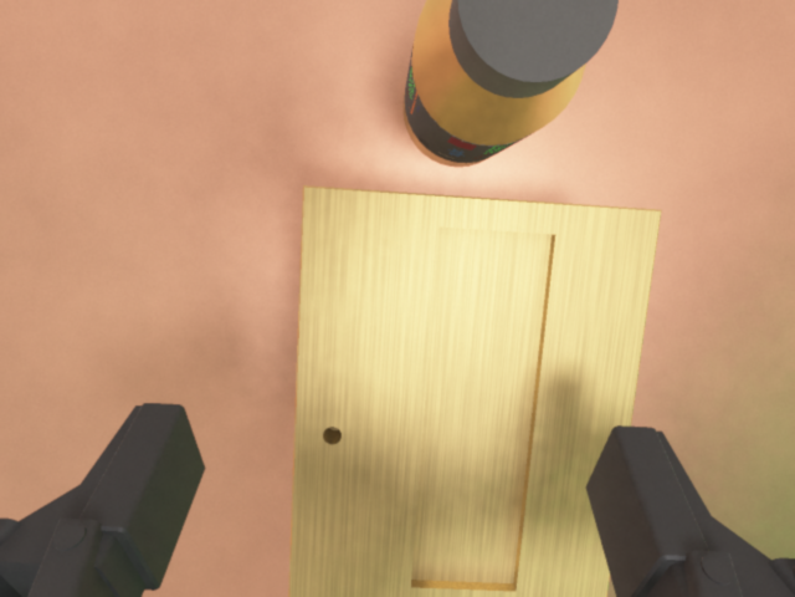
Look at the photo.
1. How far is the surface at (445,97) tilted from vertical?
About 23 deg.
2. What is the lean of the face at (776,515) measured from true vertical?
About 90 deg.
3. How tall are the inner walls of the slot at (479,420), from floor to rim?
About 3 mm.
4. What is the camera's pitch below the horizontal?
About 81 deg.
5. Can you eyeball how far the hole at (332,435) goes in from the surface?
About 10 mm.
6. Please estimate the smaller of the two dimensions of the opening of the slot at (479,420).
About 31 mm.
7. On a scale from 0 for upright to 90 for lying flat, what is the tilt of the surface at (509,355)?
About 90 deg.
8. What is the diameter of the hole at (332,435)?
About 5 mm.
